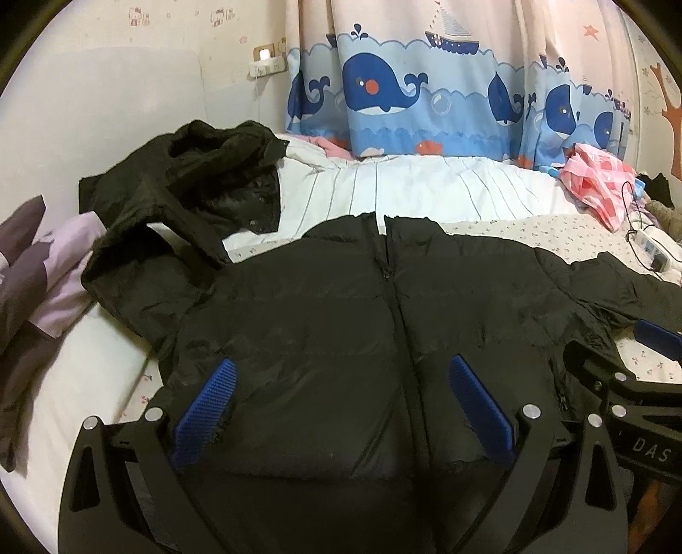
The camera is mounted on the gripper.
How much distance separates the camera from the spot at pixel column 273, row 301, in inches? 11.3
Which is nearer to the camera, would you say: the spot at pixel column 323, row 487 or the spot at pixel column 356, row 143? spot at pixel column 323, row 487
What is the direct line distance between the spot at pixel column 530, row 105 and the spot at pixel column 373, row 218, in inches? 32.7
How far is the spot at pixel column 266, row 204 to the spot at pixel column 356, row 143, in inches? 19.9
